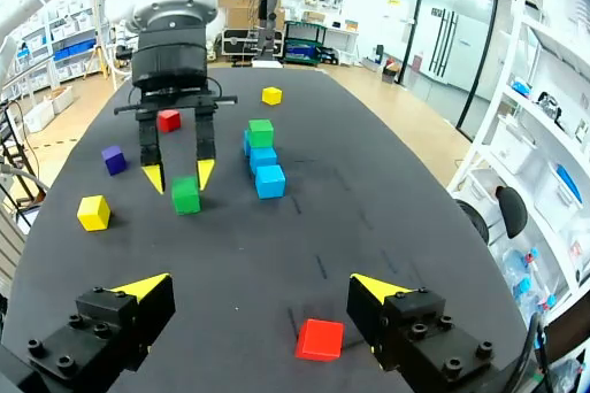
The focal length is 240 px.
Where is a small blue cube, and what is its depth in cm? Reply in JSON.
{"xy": [270, 178], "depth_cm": 29.1}
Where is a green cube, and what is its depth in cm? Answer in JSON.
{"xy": [186, 201], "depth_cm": 26.3}
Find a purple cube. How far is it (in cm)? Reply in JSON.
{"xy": [115, 161], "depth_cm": 30.3}
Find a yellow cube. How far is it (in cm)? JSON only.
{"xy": [94, 212], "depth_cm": 22.1}
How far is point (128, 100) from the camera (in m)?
0.504
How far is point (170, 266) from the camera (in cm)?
22.4
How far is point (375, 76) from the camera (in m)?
3.782
